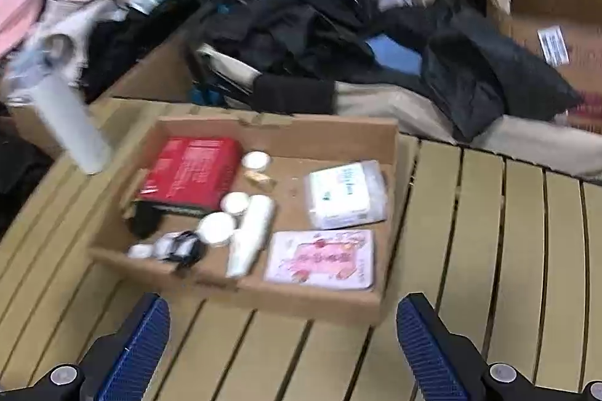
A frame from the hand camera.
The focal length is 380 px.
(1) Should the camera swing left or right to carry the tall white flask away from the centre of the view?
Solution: right
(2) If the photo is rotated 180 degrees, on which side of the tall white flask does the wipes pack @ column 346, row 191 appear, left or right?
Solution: left
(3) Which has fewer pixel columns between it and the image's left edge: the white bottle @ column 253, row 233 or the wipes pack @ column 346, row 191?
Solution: the white bottle
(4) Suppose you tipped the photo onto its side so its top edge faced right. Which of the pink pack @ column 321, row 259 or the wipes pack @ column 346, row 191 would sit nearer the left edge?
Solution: the pink pack
